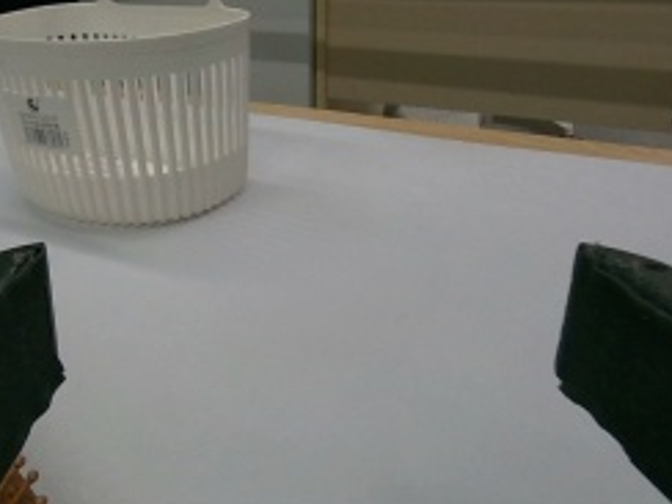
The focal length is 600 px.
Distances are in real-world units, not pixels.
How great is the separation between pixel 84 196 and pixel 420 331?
186 millimetres

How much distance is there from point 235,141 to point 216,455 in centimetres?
19.2

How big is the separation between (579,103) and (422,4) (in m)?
0.414

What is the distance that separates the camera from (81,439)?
0.621 ft

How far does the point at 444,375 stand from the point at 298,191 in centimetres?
17.0

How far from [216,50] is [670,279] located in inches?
9.84

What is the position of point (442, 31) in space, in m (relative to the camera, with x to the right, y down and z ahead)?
(0.239, -0.510, 1.412)

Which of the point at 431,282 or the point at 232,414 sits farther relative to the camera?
the point at 431,282

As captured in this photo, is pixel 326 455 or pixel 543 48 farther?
pixel 543 48

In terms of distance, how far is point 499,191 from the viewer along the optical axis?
0.368m

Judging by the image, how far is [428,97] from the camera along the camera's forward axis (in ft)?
4.932

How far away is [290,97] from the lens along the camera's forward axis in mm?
1584

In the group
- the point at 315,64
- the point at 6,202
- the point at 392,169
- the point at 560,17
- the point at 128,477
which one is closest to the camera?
the point at 128,477

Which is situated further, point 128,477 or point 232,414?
point 232,414

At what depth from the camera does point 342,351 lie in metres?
0.235

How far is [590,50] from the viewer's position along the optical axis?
1341 mm

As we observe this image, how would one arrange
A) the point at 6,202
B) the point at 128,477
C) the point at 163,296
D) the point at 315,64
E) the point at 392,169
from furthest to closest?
1. the point at 315,64
2. the point at 392,169
3. the point at 6,202
4. the point at 163,296
5. the point at 128,477

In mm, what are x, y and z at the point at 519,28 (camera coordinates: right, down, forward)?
(394, -489, 1359)

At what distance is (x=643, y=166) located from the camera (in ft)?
1.325

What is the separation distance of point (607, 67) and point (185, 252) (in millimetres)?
1294

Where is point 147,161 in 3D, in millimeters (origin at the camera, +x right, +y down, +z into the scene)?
(-97, -47, 297)

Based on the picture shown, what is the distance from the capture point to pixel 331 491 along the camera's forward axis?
0.179 meters

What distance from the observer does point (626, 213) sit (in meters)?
0.344
